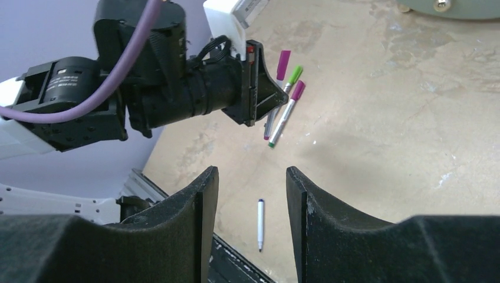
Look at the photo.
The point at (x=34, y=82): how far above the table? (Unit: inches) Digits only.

13.7

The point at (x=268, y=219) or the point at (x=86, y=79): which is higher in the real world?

point at (x=86, y=79)

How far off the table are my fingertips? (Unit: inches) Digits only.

10.5

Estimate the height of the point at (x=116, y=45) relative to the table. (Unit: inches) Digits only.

12.8

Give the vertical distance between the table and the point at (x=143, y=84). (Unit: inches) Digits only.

11.4

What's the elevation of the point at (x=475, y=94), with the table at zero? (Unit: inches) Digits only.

0.0

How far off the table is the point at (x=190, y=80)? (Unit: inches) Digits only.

9.8

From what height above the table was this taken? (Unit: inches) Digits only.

15.0

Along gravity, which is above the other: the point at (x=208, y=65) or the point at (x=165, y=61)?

point at (x=165, y=61)

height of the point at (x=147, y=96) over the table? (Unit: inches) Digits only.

11.0

